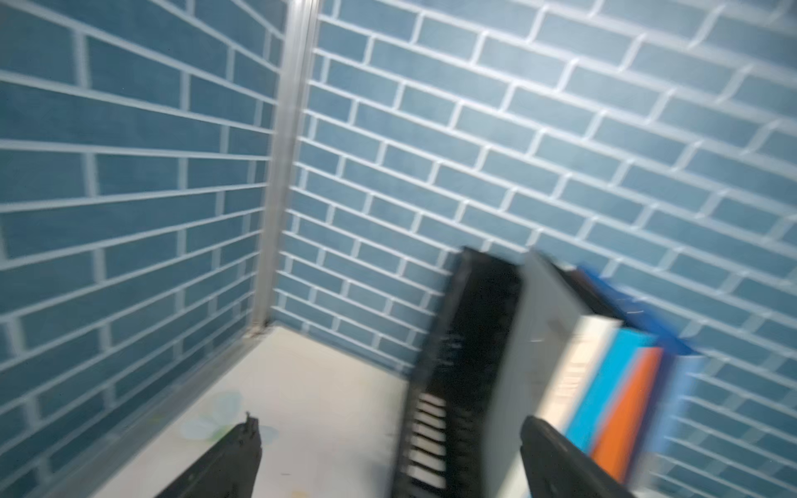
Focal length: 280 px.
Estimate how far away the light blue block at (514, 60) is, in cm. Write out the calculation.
Physical size ≈ 11.3 cm
Edge pixels: (482, 50), (560, 75)
Apparent size = sqrt((560 - 482)^2 + (75 - 50)^2) = 82 px
Depth = focal length * physical size / apparent size = 280 * 11.3 / 82 = 38.6 cm
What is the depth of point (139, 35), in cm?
24.7
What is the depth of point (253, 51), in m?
0.375
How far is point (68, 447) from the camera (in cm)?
29.7
